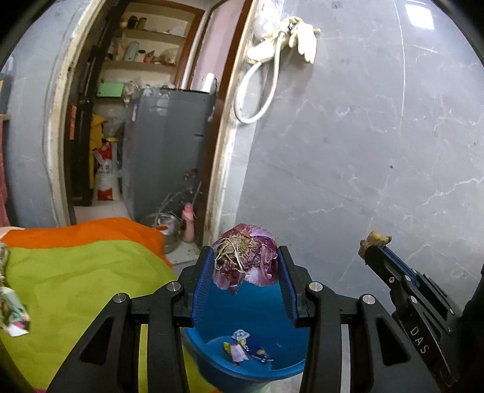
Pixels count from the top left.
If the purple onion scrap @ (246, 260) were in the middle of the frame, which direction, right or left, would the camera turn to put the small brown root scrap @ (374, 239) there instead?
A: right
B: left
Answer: A
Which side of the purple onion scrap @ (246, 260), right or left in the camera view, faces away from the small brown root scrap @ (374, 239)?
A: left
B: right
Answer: A
